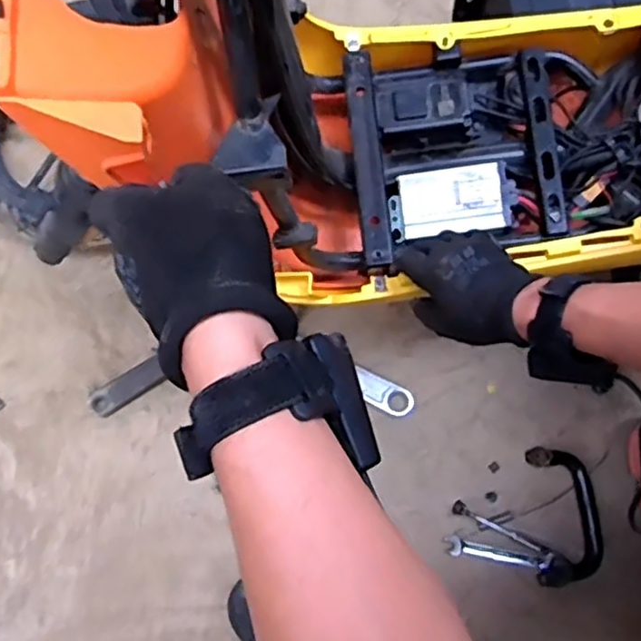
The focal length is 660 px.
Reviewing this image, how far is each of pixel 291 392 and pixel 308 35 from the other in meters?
0.540

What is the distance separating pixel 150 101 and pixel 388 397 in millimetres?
510

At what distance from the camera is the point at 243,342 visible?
26.3cm

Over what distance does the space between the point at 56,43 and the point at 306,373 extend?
23.7 centimetres

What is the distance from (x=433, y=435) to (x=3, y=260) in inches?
23.87

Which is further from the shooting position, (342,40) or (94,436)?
(94,436)

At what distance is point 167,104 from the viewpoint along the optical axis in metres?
0.407

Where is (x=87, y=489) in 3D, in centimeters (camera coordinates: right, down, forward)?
(-27.1, 19.7, 77.0)

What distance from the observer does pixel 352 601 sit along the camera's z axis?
9.10 inches

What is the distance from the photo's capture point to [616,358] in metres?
0.472

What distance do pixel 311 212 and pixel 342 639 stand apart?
0.530 metres

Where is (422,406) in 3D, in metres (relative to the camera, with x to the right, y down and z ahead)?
(0.127, 0.107, 0.819)

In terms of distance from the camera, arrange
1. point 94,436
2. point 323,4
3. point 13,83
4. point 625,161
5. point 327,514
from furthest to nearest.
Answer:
point 323,4 > point 94,436 > point 625,161 > point 13,83 > point 327,514

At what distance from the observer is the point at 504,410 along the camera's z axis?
812mm

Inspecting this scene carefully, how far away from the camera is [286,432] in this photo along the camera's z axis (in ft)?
0.842

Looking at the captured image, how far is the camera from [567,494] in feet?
2.529

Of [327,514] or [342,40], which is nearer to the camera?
[327,514]

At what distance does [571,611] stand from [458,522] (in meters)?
0.151

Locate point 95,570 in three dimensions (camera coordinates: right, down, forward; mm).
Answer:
(-257, 286, 754)

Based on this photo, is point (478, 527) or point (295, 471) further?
point (478, 527)

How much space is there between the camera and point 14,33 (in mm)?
353

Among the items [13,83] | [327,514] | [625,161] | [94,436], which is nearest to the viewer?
[327,514]

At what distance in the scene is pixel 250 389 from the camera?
10.03 inches
